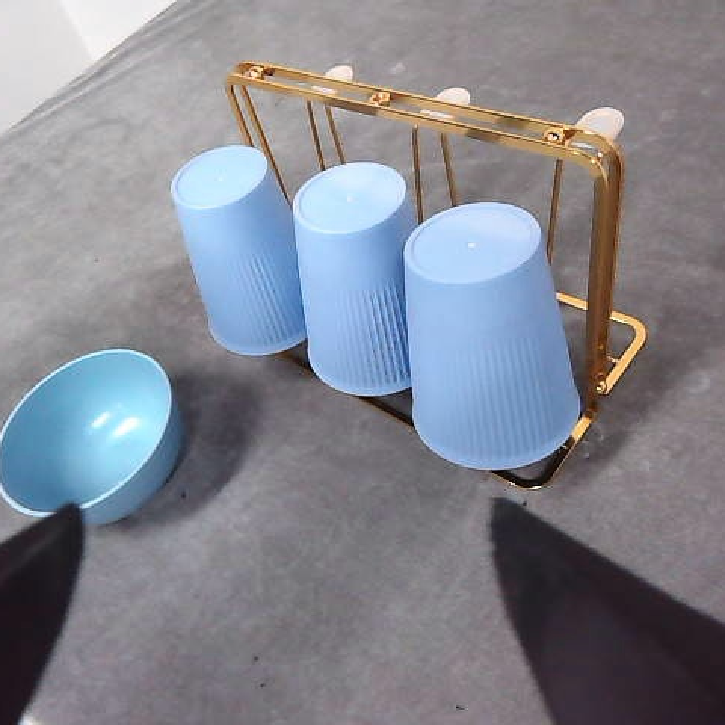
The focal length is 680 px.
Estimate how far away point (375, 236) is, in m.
0.32
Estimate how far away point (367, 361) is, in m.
0.37
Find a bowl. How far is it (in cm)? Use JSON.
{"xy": [91, 438], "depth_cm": 47.2}
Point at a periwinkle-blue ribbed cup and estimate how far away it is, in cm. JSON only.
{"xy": [494, 391], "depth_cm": 30.0}
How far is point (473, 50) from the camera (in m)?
0.64
